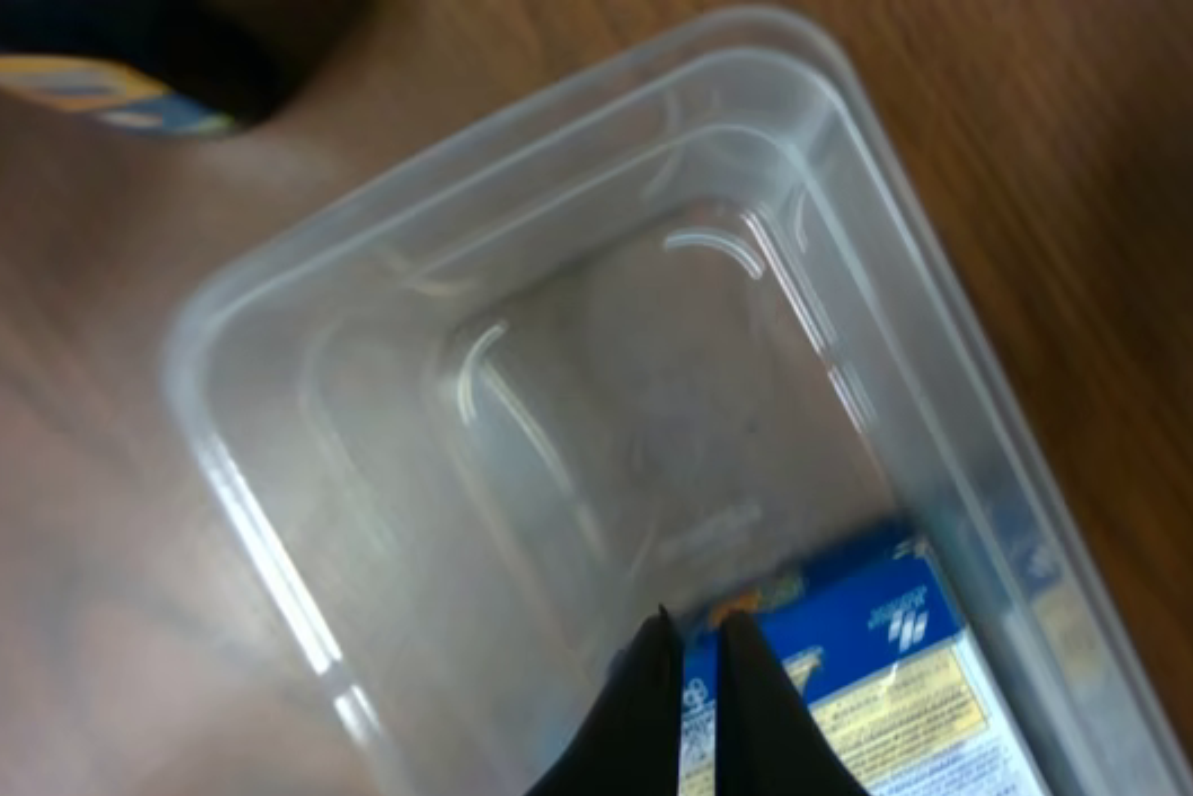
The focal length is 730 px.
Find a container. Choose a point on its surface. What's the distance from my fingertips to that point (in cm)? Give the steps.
Where the fingertips would meet: at (695, 671), depth ≈ 9.5 cm
Container: at (601, 364), depth ≈ 22.4 cm
Forward = object depth − fingertip depth = 22.4 − 9.5 = 12.9 cm
Right of the fingertips ≈ -2.9 cm
Down from the fingertips ≈ -4.7 cm
Total distance = √(forward² + right² + down²) = √(12.9² + (-2.9)² + (-4.7)²) = 14.0 cm
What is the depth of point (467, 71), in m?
0.216
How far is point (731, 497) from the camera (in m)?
0.229
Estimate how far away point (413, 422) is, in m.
0.225
